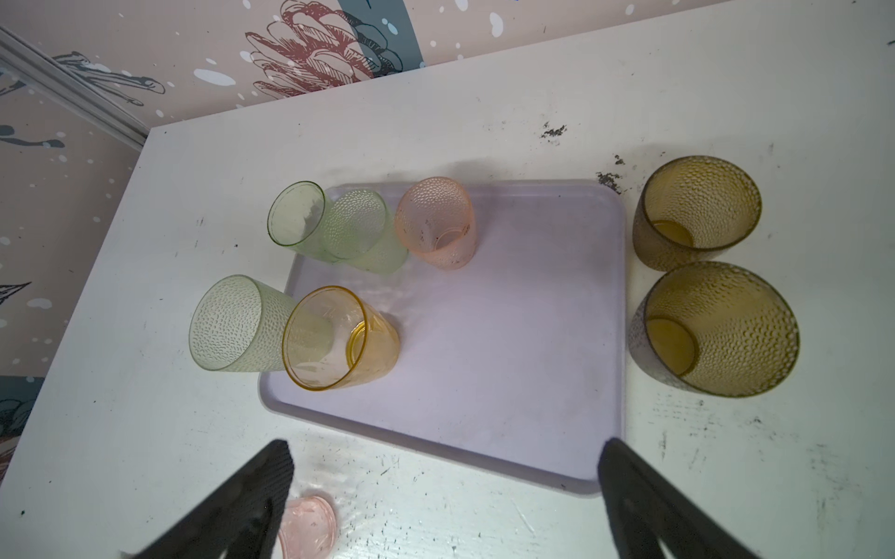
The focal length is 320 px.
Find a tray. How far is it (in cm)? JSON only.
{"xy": [501, 391], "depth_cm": 29.9}
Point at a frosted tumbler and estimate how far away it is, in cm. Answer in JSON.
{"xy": [240, 315], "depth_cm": 32.3}
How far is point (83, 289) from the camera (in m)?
0.539
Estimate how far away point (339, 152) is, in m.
0.463
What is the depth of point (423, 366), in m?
0.328
